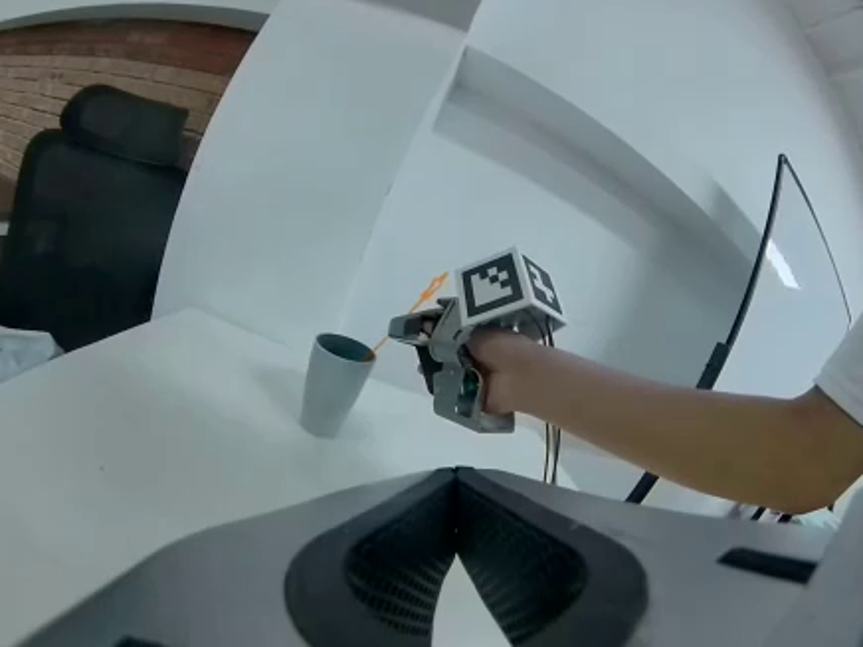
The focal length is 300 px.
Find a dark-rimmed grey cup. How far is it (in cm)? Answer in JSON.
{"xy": [337, 384], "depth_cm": 33.8}
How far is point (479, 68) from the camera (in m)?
0.549
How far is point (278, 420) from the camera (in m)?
0.348
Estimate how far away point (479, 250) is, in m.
0.754
